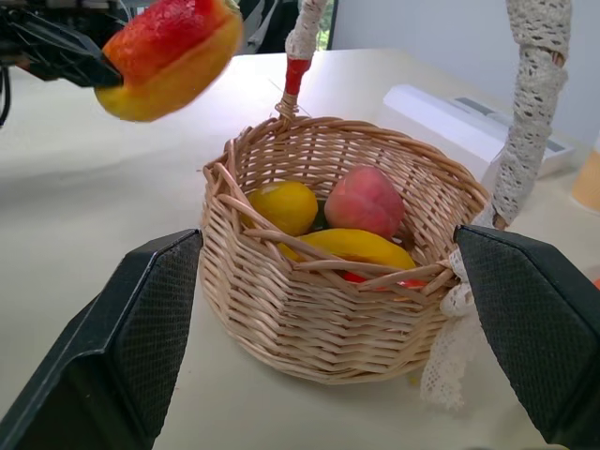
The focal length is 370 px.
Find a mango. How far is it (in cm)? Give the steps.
Pixel: (363, 202)
Endpoints: (332, 192), (404, 208)
Size in the image = √((404 − 332)² + (208 − 192)²) = 74 px
Physical size ≈ 6.2 cm
Distance from the camera = focal length × physical size / size in the image = 370 × 6.2 / 74 = 31.0 cm
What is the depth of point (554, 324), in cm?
6.4
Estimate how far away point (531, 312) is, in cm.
7.0
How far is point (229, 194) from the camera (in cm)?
21.4
